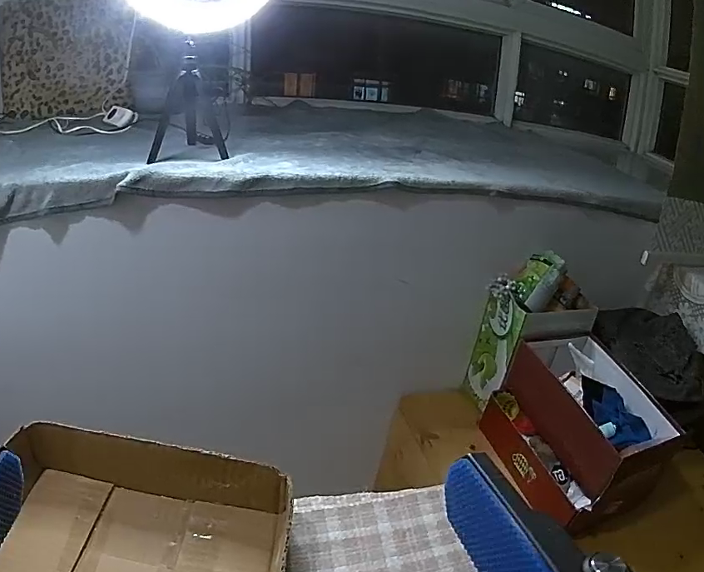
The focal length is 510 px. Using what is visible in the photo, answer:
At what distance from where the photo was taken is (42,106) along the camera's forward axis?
109.7cm

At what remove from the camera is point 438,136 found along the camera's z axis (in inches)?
46.81

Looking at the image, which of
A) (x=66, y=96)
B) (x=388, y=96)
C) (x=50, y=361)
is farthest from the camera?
(x=388, y=96)

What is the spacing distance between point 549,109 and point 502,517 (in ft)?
6.14

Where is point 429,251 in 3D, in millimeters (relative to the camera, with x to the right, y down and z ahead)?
(134, -59, 872)

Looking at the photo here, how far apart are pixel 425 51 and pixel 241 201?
40.83 inches

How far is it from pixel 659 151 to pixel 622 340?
1322mm

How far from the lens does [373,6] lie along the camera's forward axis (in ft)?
4.44

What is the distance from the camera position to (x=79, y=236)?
0.68m

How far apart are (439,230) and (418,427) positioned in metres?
0.36

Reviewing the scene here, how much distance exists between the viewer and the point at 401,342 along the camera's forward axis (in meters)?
0.94

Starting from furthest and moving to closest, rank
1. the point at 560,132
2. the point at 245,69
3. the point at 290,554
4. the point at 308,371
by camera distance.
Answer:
1. the point at 560,132
2. the point at 245,69
3. the point at 308,371
4. the point at 290,554

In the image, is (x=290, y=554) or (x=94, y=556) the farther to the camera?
(x=290, y=554)

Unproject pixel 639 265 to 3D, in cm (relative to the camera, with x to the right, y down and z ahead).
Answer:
(67.7, -5.3, 106.0)

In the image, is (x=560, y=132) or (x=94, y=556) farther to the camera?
(x=560, y=132)

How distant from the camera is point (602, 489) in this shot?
0.66 metres

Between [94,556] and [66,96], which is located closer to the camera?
[94,556]

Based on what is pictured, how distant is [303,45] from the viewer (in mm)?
1360

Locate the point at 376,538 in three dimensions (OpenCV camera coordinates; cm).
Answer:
(3.2, 22.6, 42.9)

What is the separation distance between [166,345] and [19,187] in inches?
13.88

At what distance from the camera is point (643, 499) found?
2.541ft

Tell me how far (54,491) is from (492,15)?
1.69 m

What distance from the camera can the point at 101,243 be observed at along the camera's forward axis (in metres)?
0.69
